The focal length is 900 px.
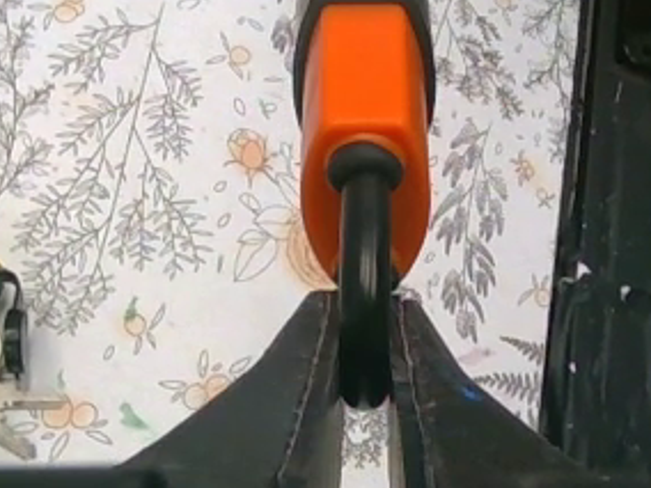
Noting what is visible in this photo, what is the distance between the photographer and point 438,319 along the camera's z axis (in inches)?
15.56

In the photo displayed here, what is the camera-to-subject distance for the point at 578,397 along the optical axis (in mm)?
407

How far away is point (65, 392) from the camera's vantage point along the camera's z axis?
0.34 m

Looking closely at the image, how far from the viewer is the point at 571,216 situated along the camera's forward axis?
0.44m

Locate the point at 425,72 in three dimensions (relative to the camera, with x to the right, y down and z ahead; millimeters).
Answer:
(16, -27, 139)

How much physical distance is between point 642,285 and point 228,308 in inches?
8.10

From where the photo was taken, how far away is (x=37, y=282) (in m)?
0.35

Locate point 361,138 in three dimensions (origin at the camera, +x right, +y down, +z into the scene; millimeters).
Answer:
(5, -15, 125)

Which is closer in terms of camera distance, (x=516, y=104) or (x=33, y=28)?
(x=33, y=28)

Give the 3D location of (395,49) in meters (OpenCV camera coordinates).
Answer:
(0.010, -0.029, 0.131)

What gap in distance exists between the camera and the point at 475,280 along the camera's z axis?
1.334ft

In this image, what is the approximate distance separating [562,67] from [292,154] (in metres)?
0.16

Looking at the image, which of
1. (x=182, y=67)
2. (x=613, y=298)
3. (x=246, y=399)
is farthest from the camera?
(x=613, y=298)

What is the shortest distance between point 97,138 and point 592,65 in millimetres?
259

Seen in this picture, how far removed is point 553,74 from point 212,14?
0.18m

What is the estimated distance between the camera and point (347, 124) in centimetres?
12.4

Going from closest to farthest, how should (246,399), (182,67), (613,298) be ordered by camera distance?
(246,399) → (182,67) → (613,298)

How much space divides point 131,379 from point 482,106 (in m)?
0.21

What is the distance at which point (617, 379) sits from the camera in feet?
1.36

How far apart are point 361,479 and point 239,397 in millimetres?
277

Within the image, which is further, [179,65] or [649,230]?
[649,230]

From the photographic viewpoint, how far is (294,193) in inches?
15.55

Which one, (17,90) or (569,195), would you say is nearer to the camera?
(17,90)
